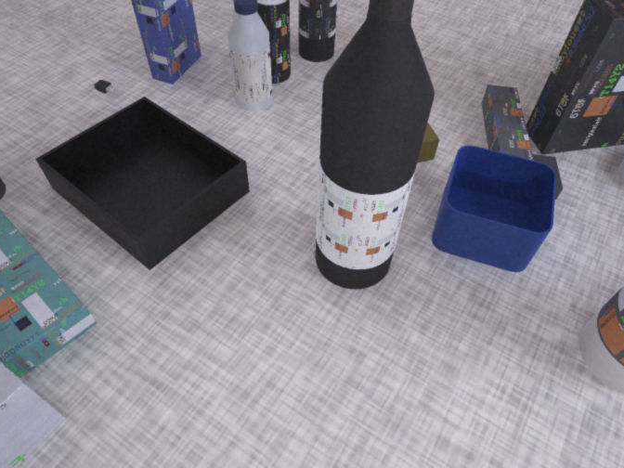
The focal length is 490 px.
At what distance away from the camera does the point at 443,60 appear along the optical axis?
0.820 metres

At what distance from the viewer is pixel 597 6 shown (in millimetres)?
546

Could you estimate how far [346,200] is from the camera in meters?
0.432

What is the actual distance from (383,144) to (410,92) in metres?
0.043

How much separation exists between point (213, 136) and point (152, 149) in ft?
0.276

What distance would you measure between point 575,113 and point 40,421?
68.6 cm

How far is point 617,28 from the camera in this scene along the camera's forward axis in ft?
1.759

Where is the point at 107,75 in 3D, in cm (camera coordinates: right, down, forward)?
(-32.1, -24.9, 77.3)

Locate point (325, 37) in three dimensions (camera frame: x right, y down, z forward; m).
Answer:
(0.021, -0.312, 0.777)

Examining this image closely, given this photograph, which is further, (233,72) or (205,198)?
(233,72)

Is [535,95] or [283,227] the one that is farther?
[535,95]

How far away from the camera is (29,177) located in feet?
2.084

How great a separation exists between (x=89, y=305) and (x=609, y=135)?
70.2 cm

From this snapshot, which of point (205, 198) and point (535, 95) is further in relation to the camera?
point (535, 95)

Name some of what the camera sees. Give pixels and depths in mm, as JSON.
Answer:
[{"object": "plug", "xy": [105, 86], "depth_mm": 740}, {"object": "bin", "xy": [498, 200], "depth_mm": 625}]

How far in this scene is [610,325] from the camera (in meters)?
0.452

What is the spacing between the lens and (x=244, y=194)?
0.624 m

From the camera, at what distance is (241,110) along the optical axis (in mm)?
727
